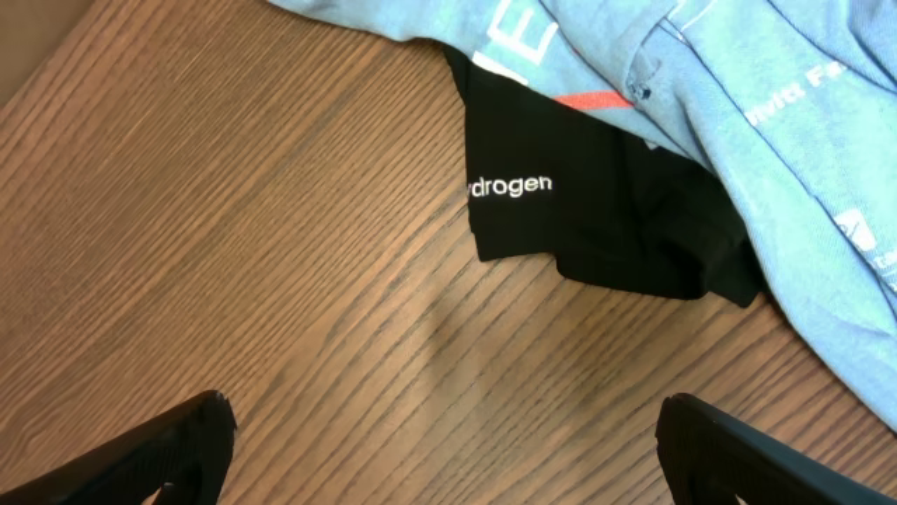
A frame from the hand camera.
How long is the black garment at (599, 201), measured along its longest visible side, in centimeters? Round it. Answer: It measures roughly 15 cm.
